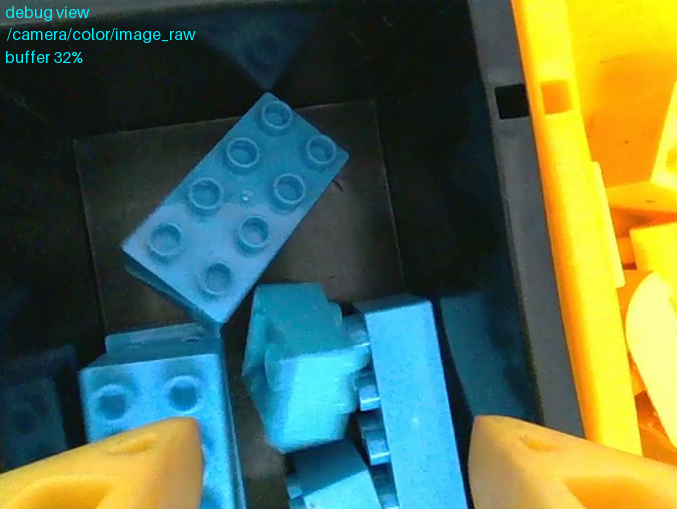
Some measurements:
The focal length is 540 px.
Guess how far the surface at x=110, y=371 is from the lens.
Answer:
Around 12.6 centimeters.
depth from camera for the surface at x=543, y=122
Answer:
It's 10.9 centimeters away.
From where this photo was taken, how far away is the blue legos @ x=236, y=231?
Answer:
The depth is 14.3 centimeters.
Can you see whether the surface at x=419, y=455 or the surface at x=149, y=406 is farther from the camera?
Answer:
It would be the surface at x=419, y=455.
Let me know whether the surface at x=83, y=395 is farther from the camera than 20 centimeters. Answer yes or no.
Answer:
No.
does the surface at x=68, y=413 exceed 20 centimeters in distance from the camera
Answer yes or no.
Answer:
No.
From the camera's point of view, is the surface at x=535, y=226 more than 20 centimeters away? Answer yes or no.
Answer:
No.
